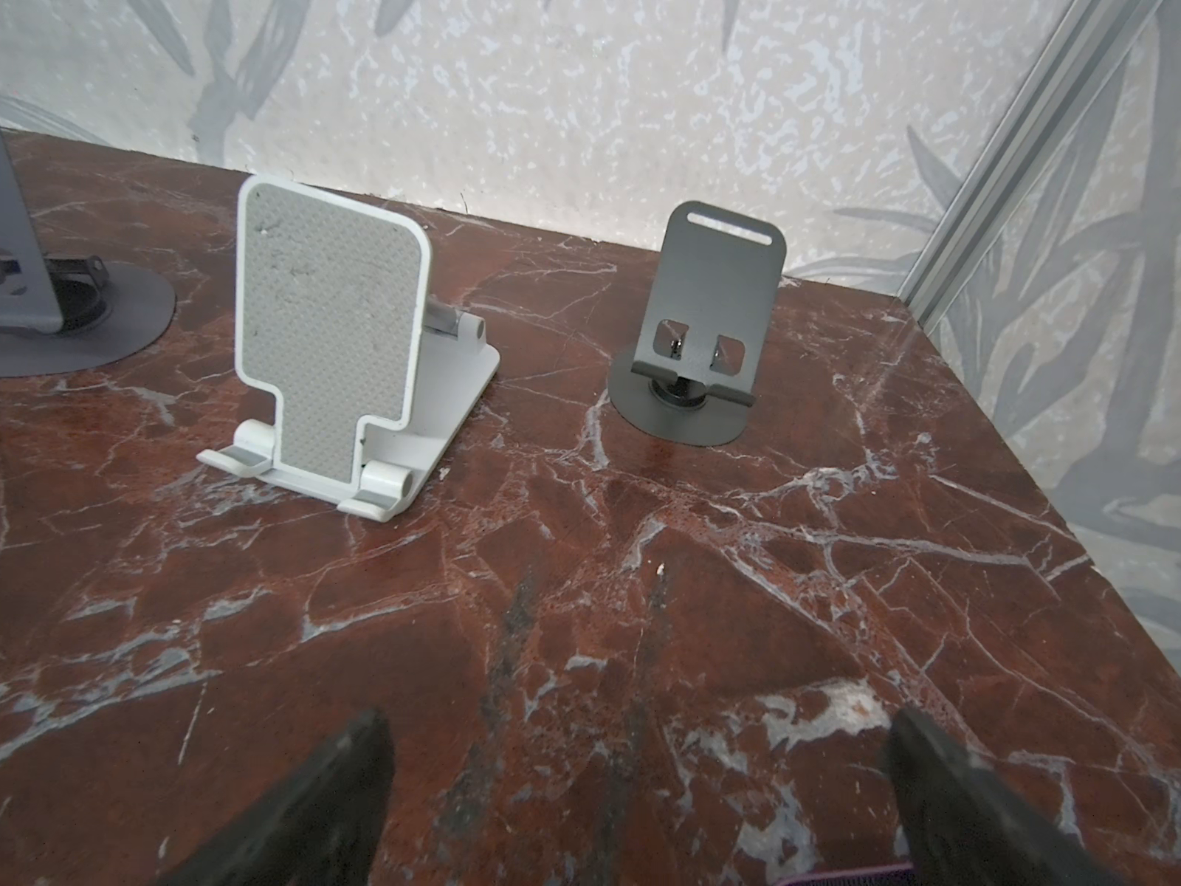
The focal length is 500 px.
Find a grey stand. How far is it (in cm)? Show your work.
Position in the image: (712, 266)
Endpoints: (646, 309), (762, 345)
Apparent size = √((762 - 646)² + (345 - 309)²) = 121 px
Actual size ≈ 5.8 cm
Distance = focal length · actual size / apparent size = 500 · 5.8 / 121 = 24.0 cm
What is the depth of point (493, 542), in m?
0.20
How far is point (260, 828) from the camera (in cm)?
6.6
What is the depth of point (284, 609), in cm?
16.9
